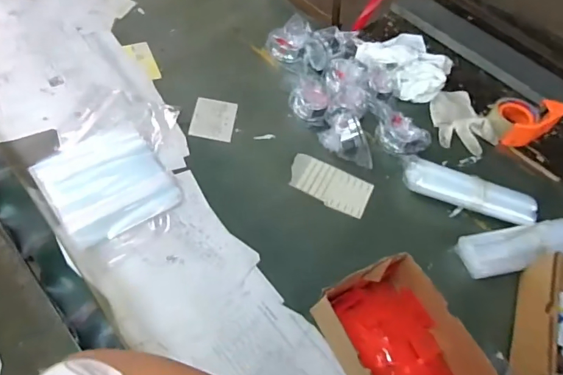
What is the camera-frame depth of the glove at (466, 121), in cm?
88.9
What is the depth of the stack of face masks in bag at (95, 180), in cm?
75.8
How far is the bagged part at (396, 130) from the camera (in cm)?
84.9
